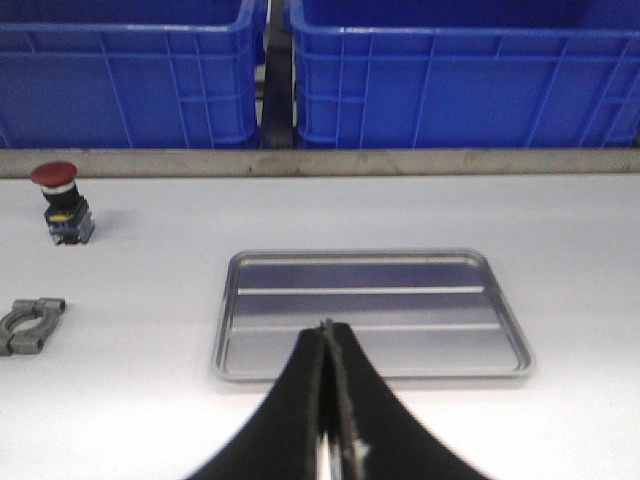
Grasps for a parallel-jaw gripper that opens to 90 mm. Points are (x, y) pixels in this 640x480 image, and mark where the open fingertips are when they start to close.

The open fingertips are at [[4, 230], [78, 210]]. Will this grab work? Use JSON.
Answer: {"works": false, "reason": "slips"}

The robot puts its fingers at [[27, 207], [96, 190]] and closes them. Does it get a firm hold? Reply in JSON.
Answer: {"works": true}

